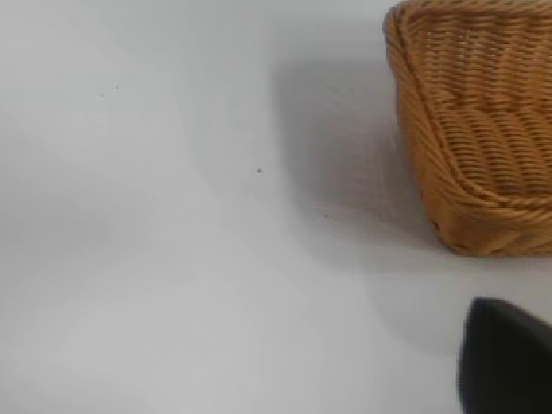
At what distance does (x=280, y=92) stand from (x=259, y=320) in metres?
0.211

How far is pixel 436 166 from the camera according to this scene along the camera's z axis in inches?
15.43

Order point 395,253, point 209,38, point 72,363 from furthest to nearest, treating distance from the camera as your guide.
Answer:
1. point 209,38
2. point 395,253
3. point 72,363

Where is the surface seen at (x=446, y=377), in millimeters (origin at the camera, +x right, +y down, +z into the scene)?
(93, 94, 390)

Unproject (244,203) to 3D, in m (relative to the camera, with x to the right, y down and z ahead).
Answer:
(-0.021, -0.002, 0.462)

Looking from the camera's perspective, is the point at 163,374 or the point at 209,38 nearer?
the point at 163,374

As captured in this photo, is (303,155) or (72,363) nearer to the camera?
(72,363)

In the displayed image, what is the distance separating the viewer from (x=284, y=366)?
38.2 cm

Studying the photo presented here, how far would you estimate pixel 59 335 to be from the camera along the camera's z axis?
0.378 meters

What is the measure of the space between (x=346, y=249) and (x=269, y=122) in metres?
0.126

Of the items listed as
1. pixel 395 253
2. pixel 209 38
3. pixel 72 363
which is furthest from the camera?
pixel 209 38

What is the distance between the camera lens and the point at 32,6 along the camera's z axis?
0.579 meters

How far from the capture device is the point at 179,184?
467 mm

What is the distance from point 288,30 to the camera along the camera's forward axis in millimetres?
593

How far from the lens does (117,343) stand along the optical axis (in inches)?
14.91

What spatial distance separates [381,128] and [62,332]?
0.277m

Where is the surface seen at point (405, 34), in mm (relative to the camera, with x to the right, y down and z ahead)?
(85, -114, 466)

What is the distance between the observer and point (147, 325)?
38.9 cm

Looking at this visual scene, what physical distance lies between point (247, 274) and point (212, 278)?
22 millimetres

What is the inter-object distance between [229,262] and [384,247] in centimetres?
10.0

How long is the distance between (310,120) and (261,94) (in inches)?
1.76

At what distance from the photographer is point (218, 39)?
575 millimetres

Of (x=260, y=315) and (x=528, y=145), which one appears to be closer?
(x=260, y=315)
